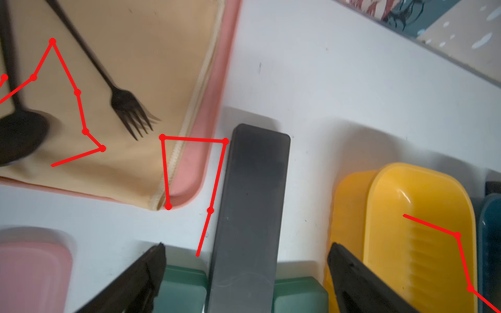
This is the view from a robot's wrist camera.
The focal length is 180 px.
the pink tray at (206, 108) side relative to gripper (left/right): left
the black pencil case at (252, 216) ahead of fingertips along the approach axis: 0.081 m
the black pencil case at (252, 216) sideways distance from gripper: 0.005 m to the right
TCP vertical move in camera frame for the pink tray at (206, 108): up
